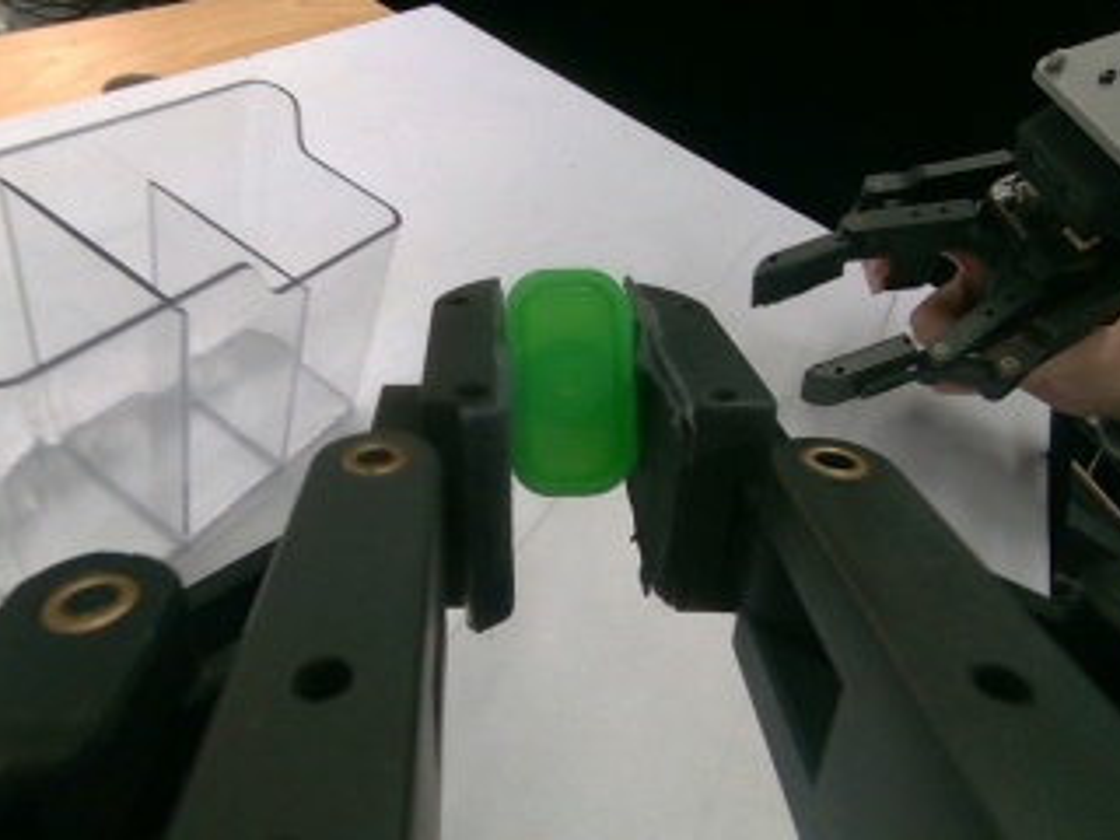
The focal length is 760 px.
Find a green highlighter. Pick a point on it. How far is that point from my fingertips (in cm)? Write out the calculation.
Where the fingertips would meet: at (544, 387), depth ≈ 10.8 cm
Green highlighter: at (568, 313), depth ≈ 10.4 cm
Forward = object depth - fingertip depth = 10.4 - 10.8 = -0.4 cm
Right of the fingertips ≈ 0.3 cm
Down from the fingertips ≈ -1.0 cm
Straight-line distance = √(forward² + right² + down²) = √((-0.4)² + 0.3² + (-1.0)²) = 1.1 cm
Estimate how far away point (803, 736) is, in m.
0.074
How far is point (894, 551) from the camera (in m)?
0.067
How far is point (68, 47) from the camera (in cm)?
42.2
